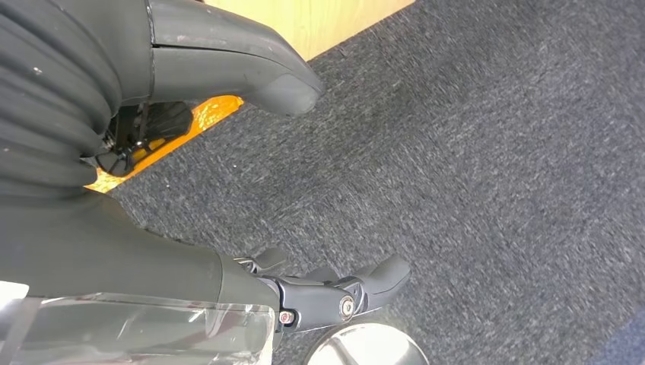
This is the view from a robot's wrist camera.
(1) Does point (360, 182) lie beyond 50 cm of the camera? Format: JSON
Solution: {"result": true}
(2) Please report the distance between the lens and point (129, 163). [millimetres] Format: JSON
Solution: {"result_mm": 734}
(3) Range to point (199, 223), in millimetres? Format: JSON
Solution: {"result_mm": 751}
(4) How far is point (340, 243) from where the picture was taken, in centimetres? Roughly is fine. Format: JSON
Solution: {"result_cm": 77}
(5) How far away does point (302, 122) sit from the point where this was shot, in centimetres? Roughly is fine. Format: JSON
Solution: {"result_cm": 81}
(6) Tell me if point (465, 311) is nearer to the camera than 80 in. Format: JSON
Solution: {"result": true}
